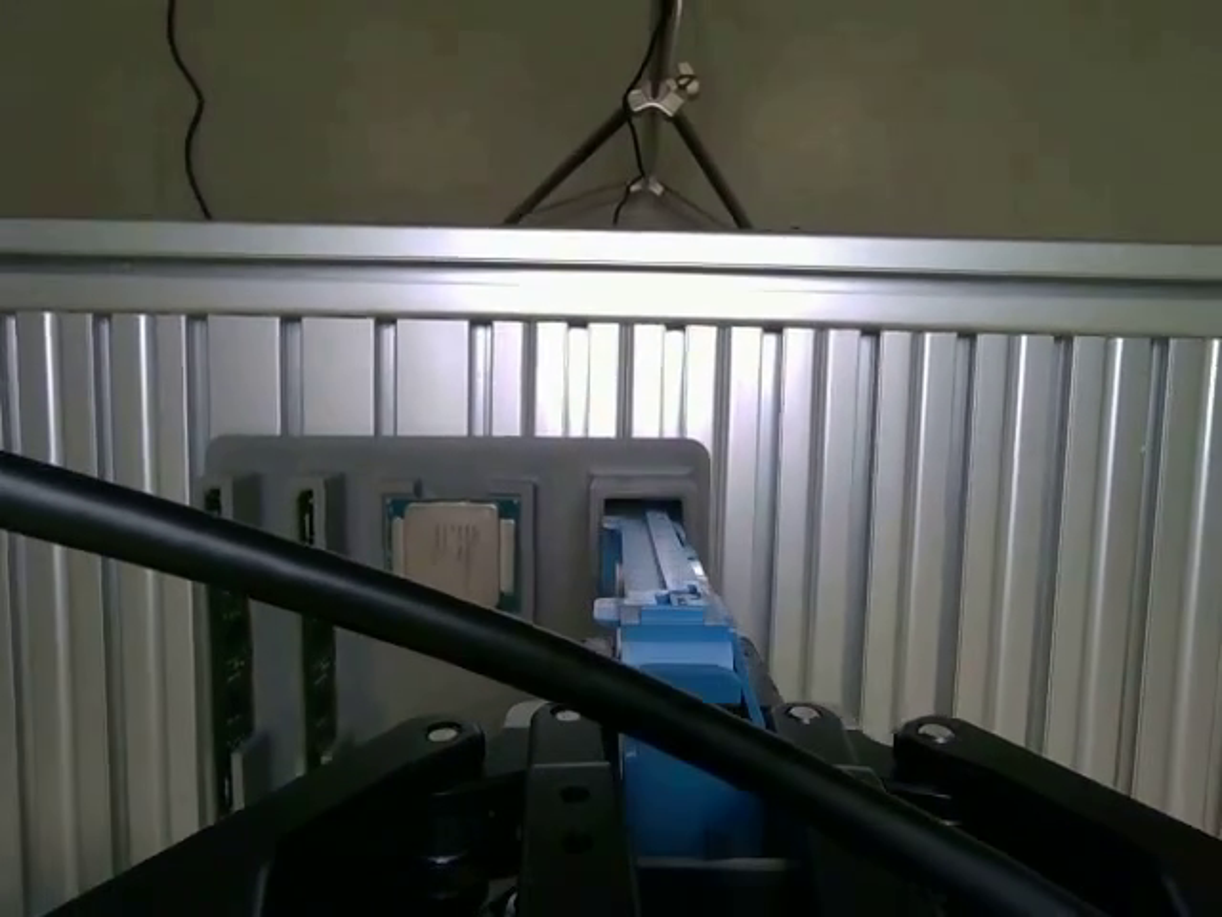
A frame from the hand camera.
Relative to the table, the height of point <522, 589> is 2 cm.
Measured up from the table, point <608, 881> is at 25 cm.
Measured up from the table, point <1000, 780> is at 22 cm.
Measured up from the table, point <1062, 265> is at 0 cm.
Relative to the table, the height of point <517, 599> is 2 cm.
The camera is 31 cm above the table.
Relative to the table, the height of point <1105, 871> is 23 cm.
